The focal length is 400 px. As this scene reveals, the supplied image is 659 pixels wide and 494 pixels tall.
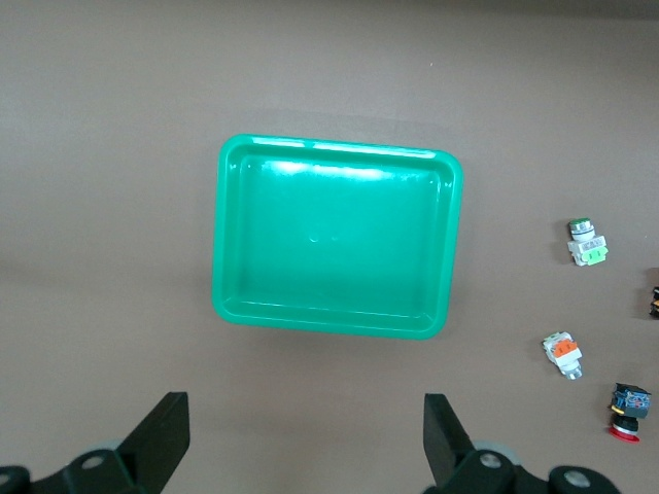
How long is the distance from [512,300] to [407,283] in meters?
0.157

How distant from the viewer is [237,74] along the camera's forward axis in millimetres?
550

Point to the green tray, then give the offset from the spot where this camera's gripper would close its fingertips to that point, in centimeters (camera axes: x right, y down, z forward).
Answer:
(334,147), offset (1.2, -20.0, 36.7)

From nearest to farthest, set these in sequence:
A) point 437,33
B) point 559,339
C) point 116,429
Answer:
point 437,33
point 559,339
point 116,429

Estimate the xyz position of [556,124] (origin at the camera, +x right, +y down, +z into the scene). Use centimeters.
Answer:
(31.1, -17.8, 55.1)

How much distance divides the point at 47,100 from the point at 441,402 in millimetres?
664

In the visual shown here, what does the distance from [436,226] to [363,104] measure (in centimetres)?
19.9

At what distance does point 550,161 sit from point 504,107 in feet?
0.329

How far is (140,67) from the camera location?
55.0cm

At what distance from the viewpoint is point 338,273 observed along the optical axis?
58.3 centimetres

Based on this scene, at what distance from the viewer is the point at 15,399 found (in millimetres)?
616

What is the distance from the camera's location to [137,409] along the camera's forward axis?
2.015ft

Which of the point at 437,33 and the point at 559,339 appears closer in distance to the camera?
the point at 437,33

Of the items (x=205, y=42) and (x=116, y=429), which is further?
(x=116, y=429)

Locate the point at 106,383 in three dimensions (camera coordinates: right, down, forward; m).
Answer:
(-0.349, 0.203, 0.610)

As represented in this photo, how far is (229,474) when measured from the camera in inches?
24.63

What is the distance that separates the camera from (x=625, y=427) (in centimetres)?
57.5

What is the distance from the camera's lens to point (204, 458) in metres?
0.623
